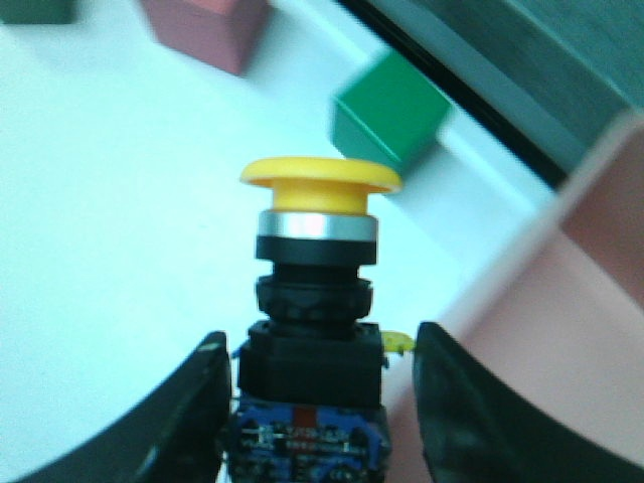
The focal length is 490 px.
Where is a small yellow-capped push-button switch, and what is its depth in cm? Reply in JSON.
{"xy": [320, 185], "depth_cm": 10.2}
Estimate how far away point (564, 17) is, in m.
0.227
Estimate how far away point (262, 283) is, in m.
0.106
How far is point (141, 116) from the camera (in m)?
0.302
